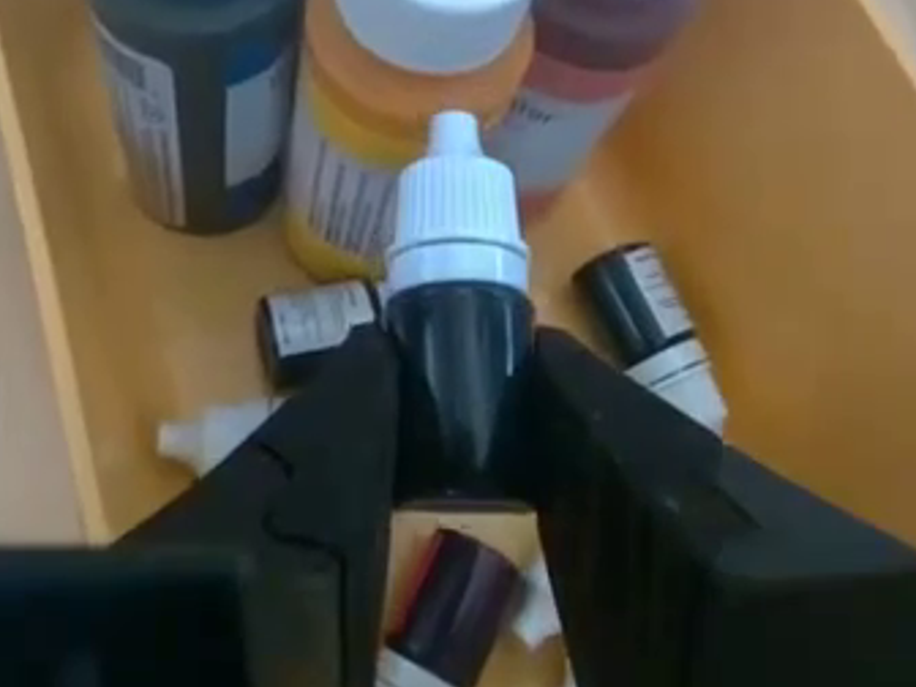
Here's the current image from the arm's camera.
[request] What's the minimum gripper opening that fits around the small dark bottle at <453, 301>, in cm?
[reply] Roughly 1.7 centimetres
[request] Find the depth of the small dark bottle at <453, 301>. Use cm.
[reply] Roughly 9.5 centimetres
